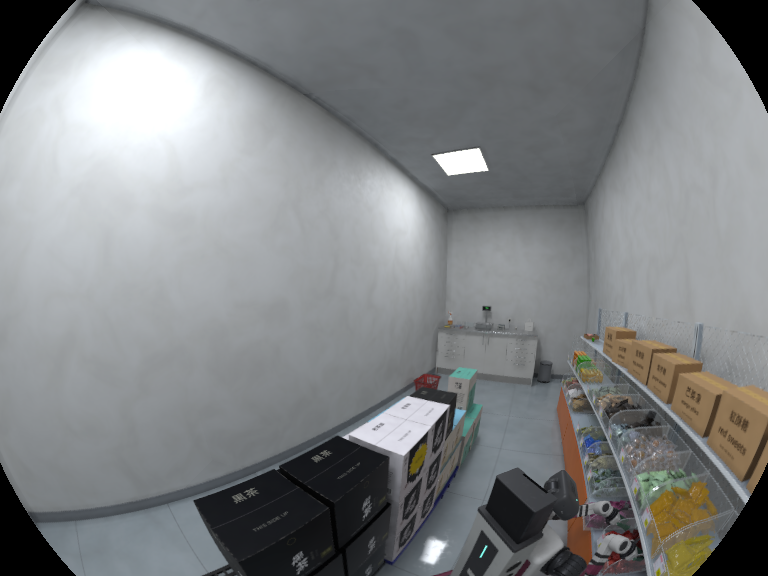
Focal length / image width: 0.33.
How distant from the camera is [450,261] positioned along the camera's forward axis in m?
5.079

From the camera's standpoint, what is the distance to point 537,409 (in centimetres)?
272.6

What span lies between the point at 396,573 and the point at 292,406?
5.013 ft

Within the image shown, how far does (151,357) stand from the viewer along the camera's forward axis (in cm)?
98.3

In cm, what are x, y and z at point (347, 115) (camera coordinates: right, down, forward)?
(-37.5, -177.4, 218.1)

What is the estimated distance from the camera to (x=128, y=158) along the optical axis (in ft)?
2.510

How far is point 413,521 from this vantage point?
0.943 meters

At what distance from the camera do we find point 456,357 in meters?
4.337

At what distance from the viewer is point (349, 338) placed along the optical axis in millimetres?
2543

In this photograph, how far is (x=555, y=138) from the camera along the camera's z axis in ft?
6.731

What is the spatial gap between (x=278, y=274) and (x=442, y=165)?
103.41 inches

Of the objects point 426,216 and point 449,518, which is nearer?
point 449,518

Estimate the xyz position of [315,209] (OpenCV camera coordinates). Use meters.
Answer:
(-0.598, -0.685, 2.095)

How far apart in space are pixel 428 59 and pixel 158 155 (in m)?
1.988

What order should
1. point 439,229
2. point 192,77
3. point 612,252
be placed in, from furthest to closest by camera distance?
1. point 439,229
2. point 612,252
3. point 192,77

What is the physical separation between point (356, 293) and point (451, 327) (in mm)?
2476

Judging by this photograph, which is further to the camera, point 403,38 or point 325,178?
point 325,178

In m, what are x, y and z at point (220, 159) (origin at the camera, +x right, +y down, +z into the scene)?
(-1.092, -0.858, 1.302)

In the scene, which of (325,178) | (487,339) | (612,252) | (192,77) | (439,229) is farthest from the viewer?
(439,229)

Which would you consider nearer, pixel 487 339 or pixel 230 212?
pixel 230 212

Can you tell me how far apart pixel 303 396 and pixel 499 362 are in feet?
10.843

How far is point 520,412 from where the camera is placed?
8.921 ft

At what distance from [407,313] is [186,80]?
11.930ft
